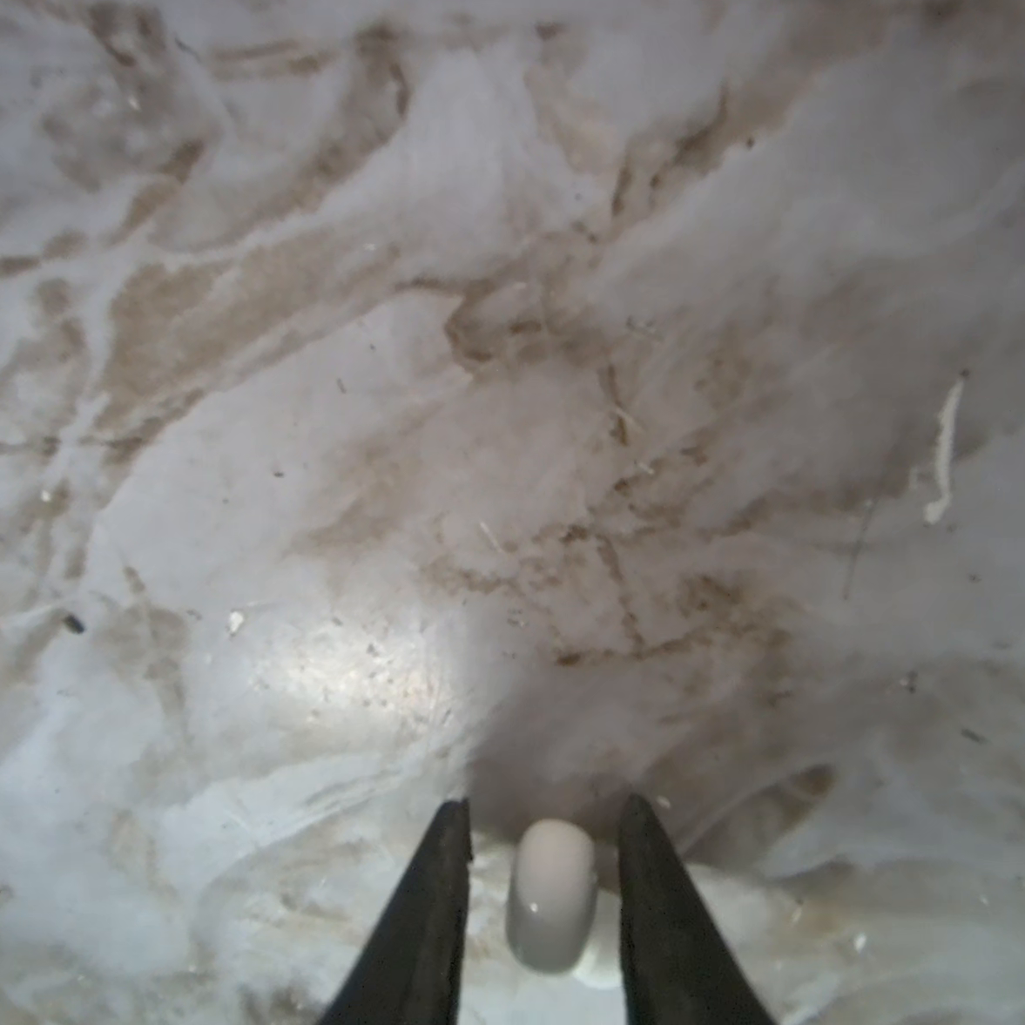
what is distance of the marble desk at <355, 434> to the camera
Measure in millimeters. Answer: 89 millimeters
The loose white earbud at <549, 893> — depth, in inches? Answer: 3.5 inches
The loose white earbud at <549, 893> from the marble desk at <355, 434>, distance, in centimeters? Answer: 7.1 centimeters
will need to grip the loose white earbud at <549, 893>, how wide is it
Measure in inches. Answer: 0.5 inches
